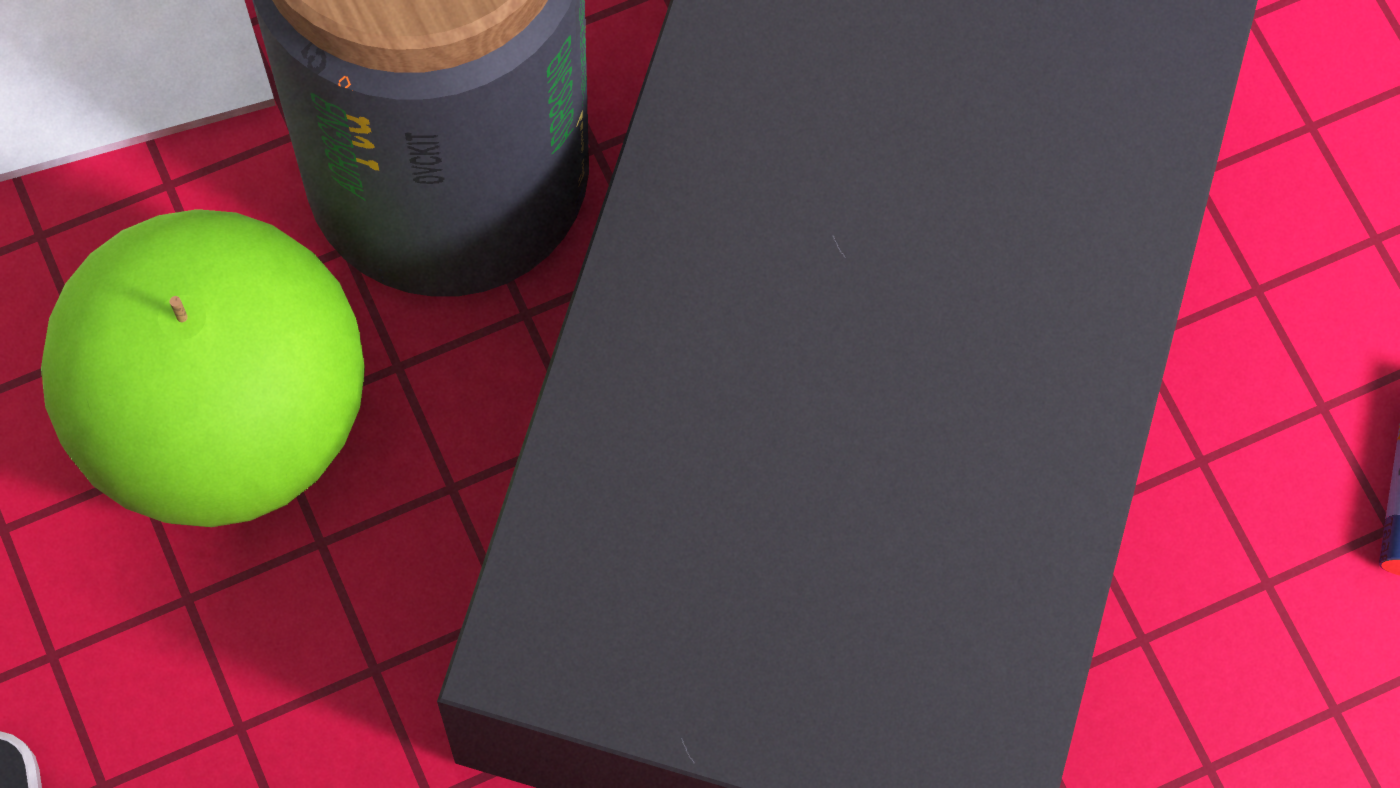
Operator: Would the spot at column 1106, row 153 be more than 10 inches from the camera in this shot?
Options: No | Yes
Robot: Yes
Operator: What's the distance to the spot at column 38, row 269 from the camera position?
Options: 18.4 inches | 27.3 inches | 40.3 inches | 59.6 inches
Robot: 27.3 inches
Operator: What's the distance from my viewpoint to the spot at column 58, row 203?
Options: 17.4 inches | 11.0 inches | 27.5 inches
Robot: 27.5 inches
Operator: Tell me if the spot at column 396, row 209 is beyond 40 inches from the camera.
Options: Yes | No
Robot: No
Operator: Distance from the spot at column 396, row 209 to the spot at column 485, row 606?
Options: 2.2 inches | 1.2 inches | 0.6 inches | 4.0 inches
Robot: 4.0 inches
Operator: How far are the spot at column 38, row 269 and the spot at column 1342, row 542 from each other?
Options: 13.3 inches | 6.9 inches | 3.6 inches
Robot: 13.3 inches
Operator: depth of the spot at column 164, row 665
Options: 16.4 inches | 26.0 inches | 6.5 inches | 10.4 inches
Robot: 26.0 inches
